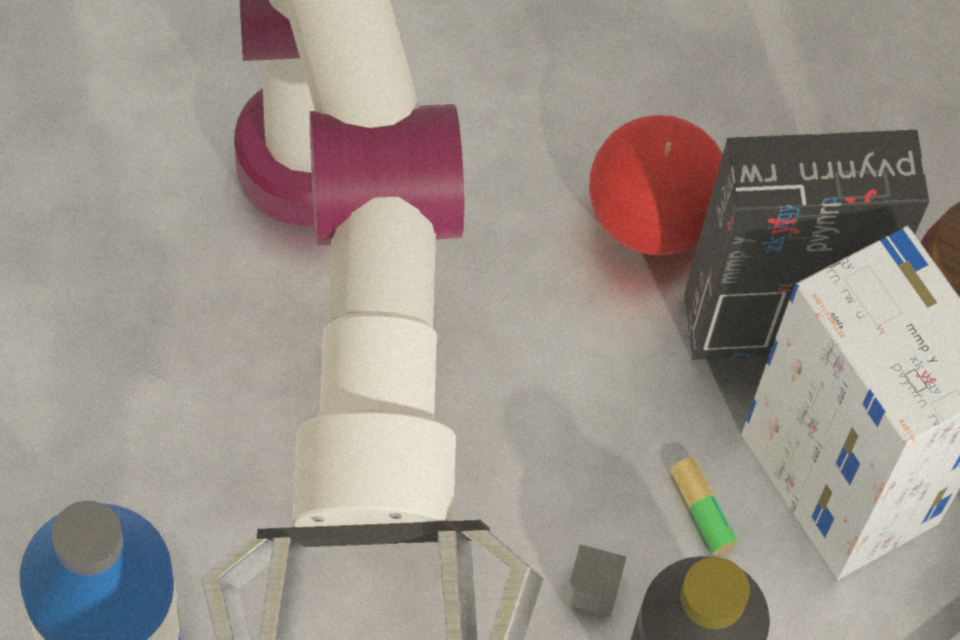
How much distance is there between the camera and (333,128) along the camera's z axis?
1160 millimetres

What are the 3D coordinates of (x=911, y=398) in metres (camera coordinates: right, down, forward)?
(0.194, 0.035, 1.210)

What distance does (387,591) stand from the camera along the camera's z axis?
4.421 ft

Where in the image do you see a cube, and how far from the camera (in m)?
[595, 580], 1.330 m

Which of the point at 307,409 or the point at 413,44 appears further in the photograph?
the point at 413,44

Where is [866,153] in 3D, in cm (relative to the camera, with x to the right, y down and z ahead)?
(18.3, -7.9, 127.2)

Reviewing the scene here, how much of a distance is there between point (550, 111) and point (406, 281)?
1.126 ft

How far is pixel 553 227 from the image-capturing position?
1440 millimetres

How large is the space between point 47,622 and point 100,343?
231 millimetres

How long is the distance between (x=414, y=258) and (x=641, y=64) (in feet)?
1.22

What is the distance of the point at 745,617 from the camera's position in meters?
1.23

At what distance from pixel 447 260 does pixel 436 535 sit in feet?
1.08

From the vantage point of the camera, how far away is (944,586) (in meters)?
1.36

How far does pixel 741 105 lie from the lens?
4.849ft

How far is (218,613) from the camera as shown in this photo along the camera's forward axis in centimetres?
113.0

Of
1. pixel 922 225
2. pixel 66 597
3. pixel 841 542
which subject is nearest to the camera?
pixel 66 597

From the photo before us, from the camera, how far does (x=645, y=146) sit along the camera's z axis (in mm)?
1387

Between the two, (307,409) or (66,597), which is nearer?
(66,597)
